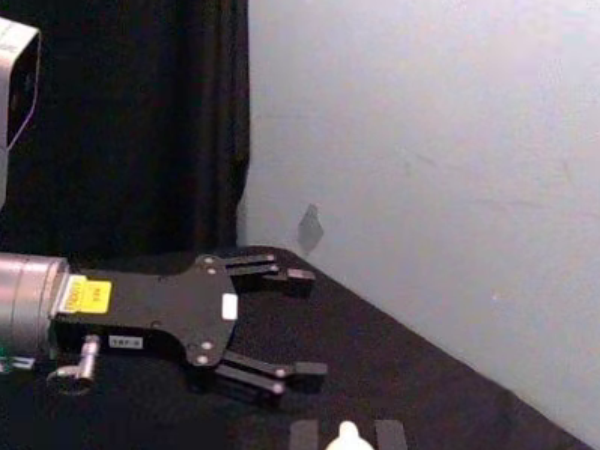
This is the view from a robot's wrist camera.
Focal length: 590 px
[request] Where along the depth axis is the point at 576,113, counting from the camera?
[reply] 45.2 centimeters
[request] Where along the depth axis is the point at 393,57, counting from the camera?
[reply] 63.5 centimeters
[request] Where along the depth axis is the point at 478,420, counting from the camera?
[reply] 47.3 centimeters
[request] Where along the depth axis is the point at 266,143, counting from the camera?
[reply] 91.1 centimeters
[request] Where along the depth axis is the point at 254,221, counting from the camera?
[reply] 97.8 centimeters
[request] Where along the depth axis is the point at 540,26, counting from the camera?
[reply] 47.3 centimeters
